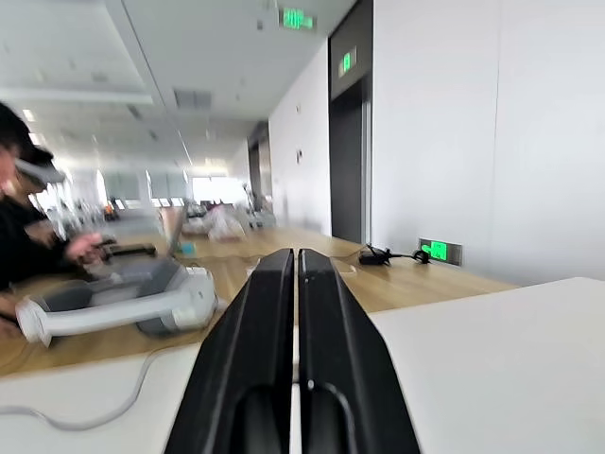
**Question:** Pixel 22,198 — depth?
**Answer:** 0.900 metres

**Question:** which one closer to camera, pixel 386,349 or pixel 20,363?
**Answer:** Pixel 386,349

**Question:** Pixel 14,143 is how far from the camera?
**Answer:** 0.861 metres

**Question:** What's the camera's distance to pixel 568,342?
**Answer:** 0.406 metres

